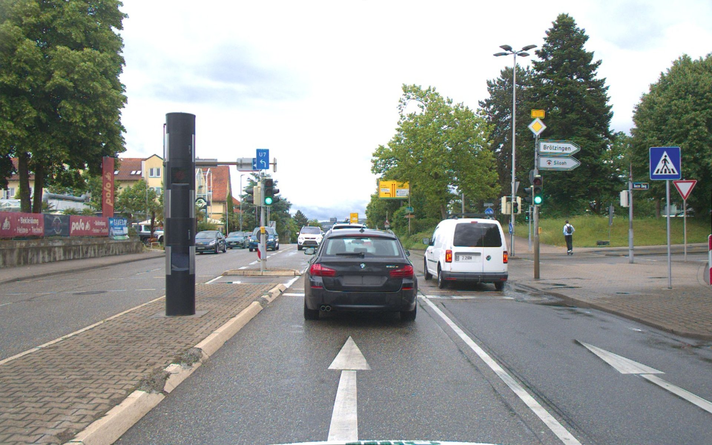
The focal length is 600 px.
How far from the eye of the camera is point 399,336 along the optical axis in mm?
8439

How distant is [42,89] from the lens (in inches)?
1302

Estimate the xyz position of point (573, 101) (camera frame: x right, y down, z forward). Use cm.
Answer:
(2066, -1100, 5860)

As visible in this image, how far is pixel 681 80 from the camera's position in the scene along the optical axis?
50.5 meters

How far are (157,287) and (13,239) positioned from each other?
450 inches

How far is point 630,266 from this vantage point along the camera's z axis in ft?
70.1

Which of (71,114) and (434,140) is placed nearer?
(71,114)

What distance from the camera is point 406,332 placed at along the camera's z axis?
8.86 m

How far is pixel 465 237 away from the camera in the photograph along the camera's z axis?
14852 mm

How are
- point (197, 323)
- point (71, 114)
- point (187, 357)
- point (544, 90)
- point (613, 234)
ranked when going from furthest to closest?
point (544, 90) > point (613, 234) > point (71, 114) > point (197, 323) > point (187, 357)

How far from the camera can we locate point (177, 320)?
28.9 feet

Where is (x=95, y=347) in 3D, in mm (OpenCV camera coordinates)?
(-3054, 1404, 6854)

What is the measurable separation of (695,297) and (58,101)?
38.7m

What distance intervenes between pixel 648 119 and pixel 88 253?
43463mm

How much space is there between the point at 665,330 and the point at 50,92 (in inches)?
1285

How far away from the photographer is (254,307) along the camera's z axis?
10377mm

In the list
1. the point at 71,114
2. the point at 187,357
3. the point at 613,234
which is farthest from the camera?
the point at 613,234

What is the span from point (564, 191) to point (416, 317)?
49.2 metres

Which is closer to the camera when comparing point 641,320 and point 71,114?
point 641,320

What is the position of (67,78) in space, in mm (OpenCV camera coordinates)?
(-15976, -7240, 32466)

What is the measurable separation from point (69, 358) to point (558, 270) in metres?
17.2

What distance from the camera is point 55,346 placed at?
698 cm

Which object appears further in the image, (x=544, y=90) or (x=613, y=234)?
(x=544, y=90)
